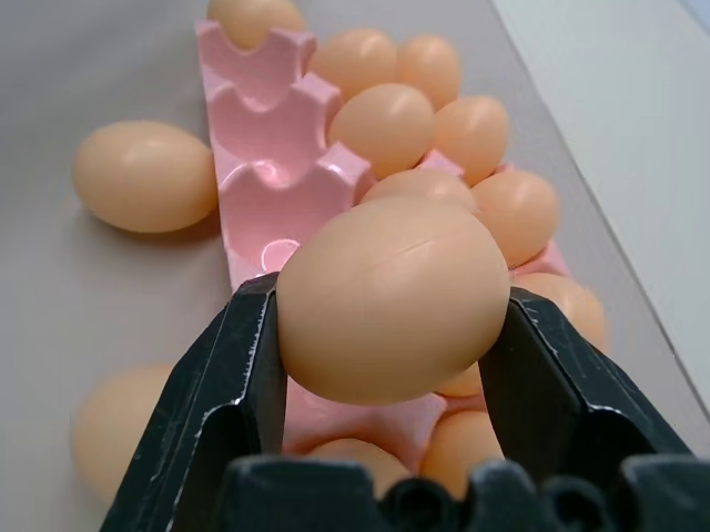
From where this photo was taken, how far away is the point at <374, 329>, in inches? 2.9 inches.
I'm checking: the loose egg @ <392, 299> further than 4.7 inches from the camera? no
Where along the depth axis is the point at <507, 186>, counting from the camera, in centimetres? About 17.7 centimetres.
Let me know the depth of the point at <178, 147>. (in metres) Around 0.151 metres.
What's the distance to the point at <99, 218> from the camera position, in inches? It's 6.3 inches away.
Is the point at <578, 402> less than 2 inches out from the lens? no
